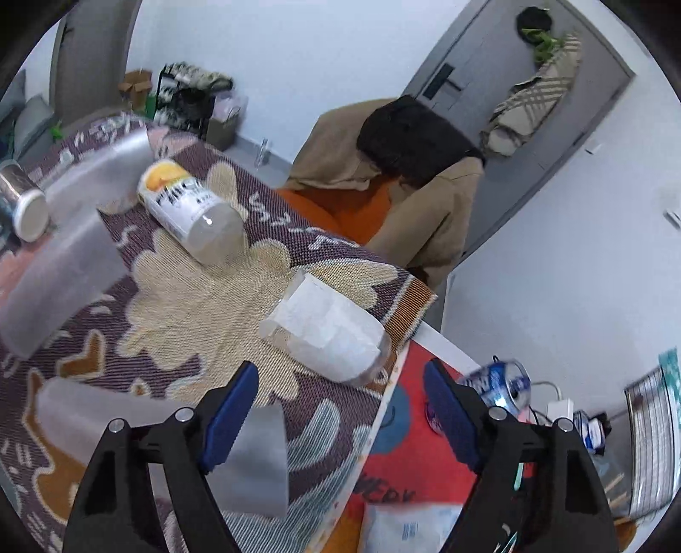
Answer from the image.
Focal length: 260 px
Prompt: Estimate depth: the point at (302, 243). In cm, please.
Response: 26.8 centimeters.

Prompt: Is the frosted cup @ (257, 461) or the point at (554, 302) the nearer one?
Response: The frosted cup @ (257, 461) is closest.

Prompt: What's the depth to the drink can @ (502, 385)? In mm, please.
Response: About 193 millimeters from the camera.

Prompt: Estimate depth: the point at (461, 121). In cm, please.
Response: 102.8 centimeters, roughly.

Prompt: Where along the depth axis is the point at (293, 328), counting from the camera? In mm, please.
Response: Depth: 195 millimeters.

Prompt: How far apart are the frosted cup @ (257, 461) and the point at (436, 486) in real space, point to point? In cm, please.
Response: Around 23.0 centimeters.

